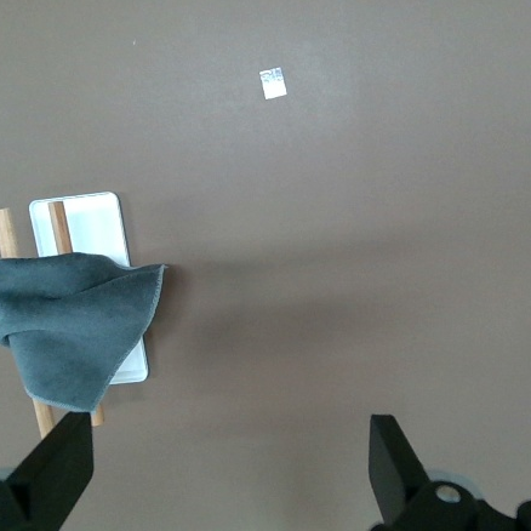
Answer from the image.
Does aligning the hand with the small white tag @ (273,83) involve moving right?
yes

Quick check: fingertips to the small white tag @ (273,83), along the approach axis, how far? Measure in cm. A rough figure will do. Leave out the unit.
38

